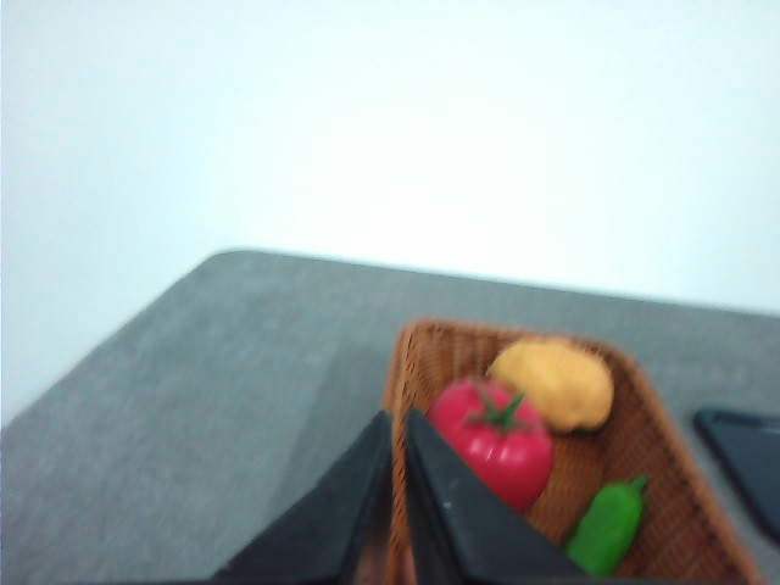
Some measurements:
Gripper fingertips — closer to the yellow fruit or the green pepper?
Answer: green pepper
In this wrist-cam shot, is the basket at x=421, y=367 on the left or the right side of the fingers?
Answer: right
gap between jaw tips and the tomato? Measure in millimeters. Digits only.
Answer: 214
how much further does the gripper need to advance to be level with the basket
Measure in millimeters. Digits only.
Answer: 302
